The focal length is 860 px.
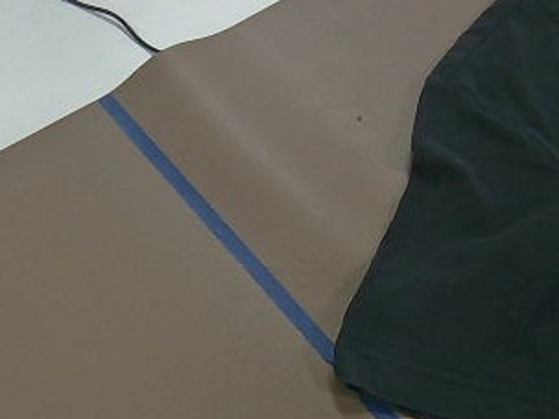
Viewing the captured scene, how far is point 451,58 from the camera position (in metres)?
0.584

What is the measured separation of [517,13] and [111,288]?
0.337 m

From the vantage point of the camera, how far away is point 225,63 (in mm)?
583

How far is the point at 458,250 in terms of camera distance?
1.640ft

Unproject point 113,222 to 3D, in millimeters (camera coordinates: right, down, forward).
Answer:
(-99, 8, 508)

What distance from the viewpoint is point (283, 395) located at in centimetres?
44.9

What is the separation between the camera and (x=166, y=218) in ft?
1.673

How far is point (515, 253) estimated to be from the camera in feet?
1.635

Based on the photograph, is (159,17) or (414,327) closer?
(414,327)

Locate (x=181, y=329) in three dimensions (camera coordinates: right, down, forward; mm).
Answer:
(-54, 66, 468)

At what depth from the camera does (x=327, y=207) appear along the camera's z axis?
0.520 meters

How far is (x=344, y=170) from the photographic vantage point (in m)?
0.536

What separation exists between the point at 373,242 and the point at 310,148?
7.8 cm

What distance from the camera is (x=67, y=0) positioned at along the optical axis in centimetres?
77.1

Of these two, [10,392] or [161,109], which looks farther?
[161,109]

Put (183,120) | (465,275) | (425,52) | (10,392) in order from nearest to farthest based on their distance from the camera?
(10,392) → (465,275) → (183,120) → (425,52)

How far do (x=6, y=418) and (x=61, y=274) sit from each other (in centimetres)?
9.0

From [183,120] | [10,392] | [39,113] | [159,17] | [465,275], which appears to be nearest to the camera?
[10,392]

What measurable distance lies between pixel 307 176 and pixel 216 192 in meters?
0.057

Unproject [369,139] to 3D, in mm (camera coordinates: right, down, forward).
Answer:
(56, -44, 552)

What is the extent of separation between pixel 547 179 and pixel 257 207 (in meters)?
0.173

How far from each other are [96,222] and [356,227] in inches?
6.09
